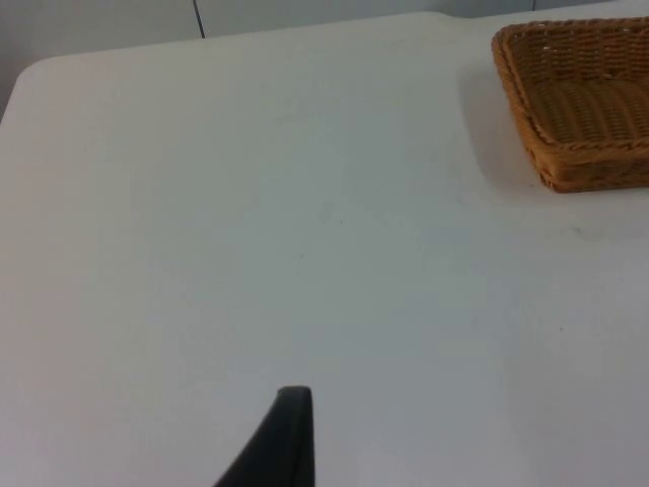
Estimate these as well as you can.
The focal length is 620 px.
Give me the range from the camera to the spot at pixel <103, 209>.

57.3 centimetres

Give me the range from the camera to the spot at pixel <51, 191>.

59.4 centimetres

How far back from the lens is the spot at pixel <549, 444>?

40.6 centimetres

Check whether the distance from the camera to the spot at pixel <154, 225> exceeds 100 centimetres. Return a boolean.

false

